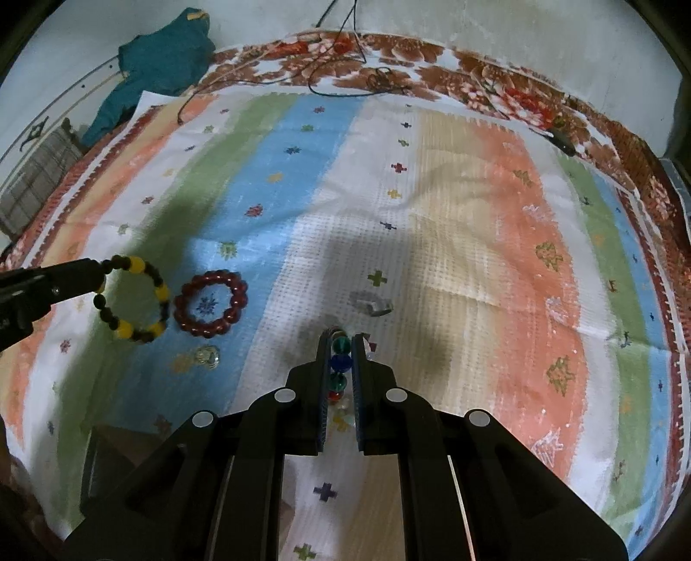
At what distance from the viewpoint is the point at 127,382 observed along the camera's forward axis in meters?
0.17

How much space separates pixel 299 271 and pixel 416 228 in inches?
4.61

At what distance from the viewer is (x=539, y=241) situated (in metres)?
0.24

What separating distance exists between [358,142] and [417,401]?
0.34 m

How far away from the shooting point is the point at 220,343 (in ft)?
0.64

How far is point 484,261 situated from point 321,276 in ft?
0.50

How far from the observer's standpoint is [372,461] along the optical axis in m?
0.15

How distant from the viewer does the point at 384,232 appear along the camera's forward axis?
9.46 inches

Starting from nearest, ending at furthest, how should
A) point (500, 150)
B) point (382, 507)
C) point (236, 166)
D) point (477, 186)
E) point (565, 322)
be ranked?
point (382, 507) → point (565, 322) → point (477, 186) → point (236, 166) → point (500, 150)

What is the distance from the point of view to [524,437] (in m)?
0.15

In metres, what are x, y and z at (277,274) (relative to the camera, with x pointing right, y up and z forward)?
(-0.058, 0.007, 0.225)

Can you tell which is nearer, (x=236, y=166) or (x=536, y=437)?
(x=536, y=437)

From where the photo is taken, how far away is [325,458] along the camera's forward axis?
15.3 cm

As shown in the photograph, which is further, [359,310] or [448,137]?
[448,137]

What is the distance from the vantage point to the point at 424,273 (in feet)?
0.72

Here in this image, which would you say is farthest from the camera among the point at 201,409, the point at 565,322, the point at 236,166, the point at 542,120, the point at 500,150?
the point at 542,120

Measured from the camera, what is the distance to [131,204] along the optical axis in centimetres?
28.2

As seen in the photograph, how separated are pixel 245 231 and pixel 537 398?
1.030ft

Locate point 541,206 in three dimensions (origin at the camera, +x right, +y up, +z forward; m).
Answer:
(0.264, 0.102, 0.275)

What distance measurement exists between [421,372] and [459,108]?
494 millimetres

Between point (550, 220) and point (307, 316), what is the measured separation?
321mm

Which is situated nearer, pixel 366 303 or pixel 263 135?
pixel 366 303

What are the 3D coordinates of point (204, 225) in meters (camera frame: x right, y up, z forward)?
(-0.155, 0.063, 0.258)
